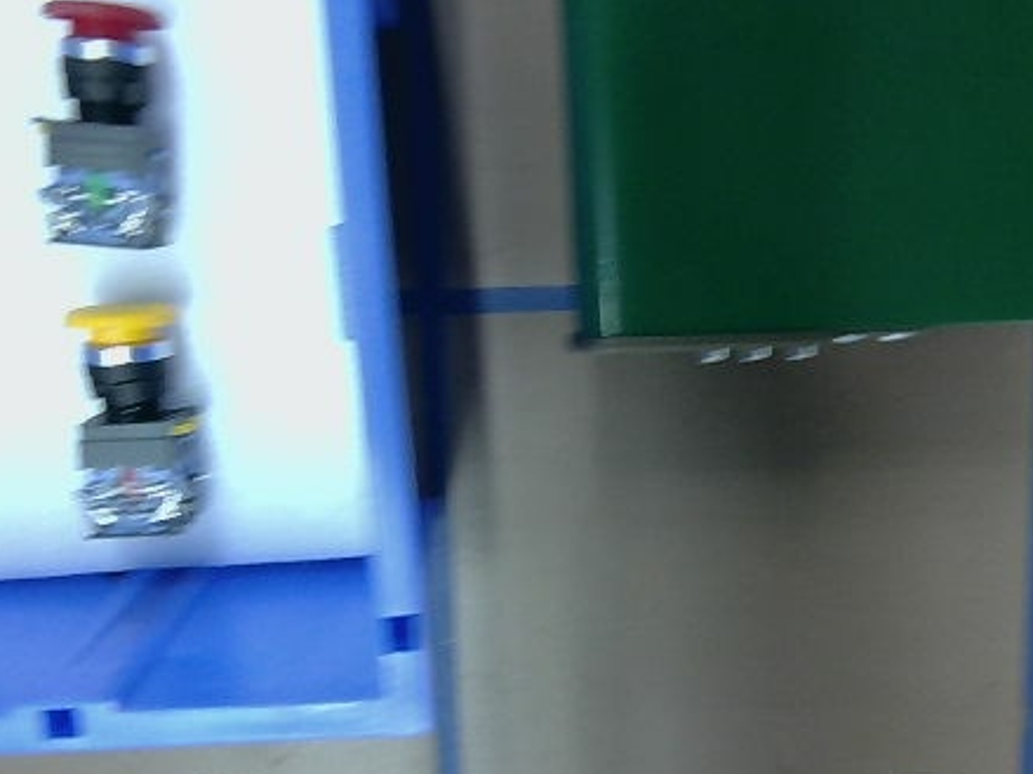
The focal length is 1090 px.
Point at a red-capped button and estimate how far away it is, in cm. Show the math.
Location: (95, 22)
Opposite edges: (45, 15), (160, 25)
Size in the image = √((160 - 45)² + (25 - 15)²) = 115 px
Real size ≈ 3.5 cm
Depth = focal length × real size / size in the image = 1090 × 3.5 / 115 = 33.2 cm
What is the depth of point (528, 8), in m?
0.40
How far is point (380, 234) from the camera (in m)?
0.28
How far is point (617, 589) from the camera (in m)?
0.44
